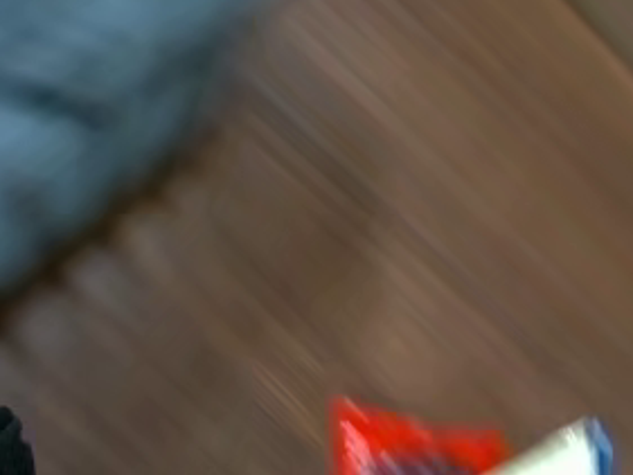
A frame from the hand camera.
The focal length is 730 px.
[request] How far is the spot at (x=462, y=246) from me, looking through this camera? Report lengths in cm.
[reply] 48.8cm.
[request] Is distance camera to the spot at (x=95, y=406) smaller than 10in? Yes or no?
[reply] No.
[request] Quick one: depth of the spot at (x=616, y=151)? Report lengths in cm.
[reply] 53.5cm.
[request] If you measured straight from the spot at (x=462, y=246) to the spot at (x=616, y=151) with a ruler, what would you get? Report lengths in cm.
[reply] 15.5cm.
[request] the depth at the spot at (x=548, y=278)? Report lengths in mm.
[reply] 497mm.
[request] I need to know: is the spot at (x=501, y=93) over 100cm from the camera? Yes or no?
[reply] No.
